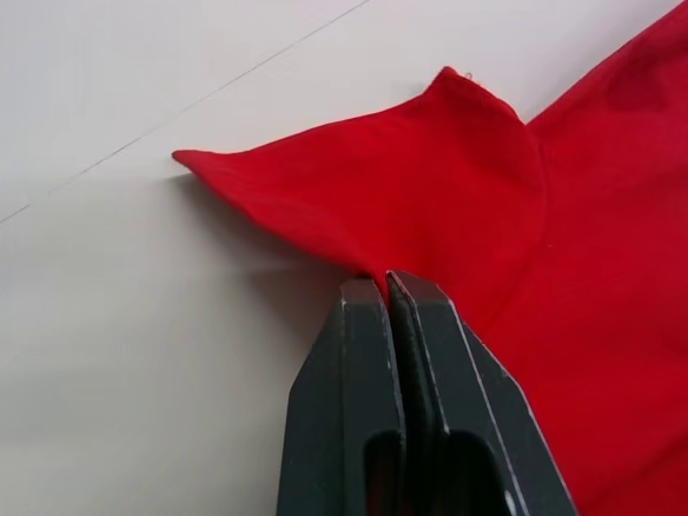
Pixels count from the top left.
- the point at [255, 190] depth (from camera) (cm): 14
- the sleeve at [425, 192] depth (from camera) (cm): 14
- the point at [431, 118] depth (from camera) (cm): 16
- the point at [245, 68] depth (from camera) (cm): 21
- the point at [269, 54] depth (from camera) (cm): 22
